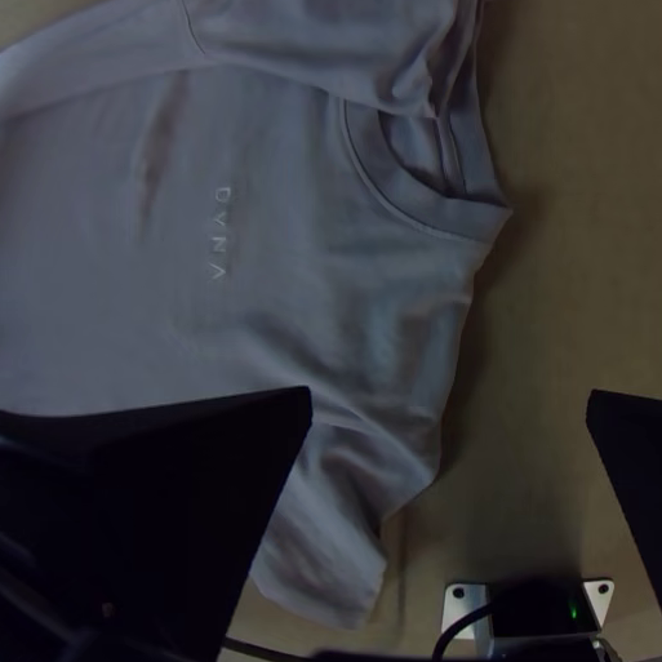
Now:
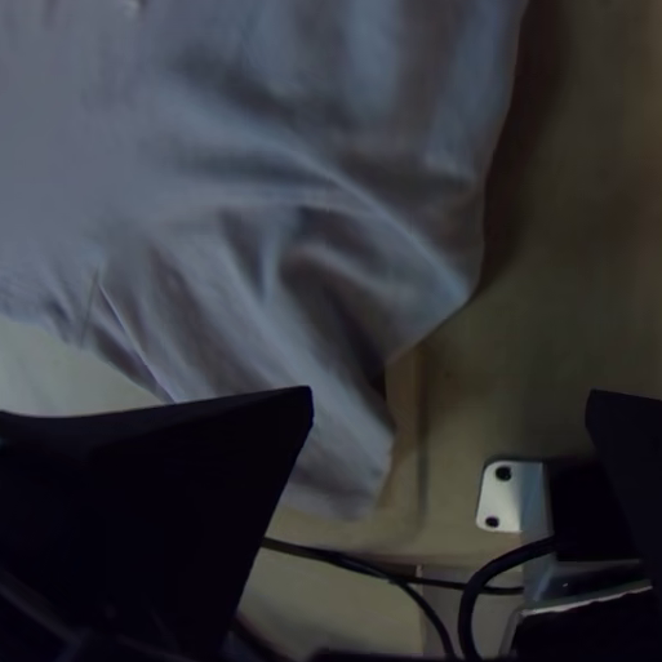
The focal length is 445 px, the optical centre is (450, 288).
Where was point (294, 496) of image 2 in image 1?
[308, 608]
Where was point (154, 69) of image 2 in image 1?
[234, 320]
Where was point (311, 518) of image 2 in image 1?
[319, 626]
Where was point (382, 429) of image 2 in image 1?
[377, 559]
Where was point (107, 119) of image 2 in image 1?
[193, 342]
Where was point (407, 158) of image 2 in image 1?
[398, 407]
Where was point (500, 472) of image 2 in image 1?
[456, 592]
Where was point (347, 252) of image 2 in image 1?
[362, 453]
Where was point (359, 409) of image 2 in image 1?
[363, 547]
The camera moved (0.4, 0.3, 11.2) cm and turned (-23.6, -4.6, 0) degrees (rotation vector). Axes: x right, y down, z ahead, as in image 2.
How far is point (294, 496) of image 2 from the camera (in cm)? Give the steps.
Same point in image 1: (308, 608)
Lens distortion: too large to triangulate
Depth by eye ≈ 20.2 cm
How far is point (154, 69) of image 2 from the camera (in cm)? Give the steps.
Same point in image 1: (234, 320)
Lens distortion: too large to triangulate
Depth by eye ≈ 12.5 cm
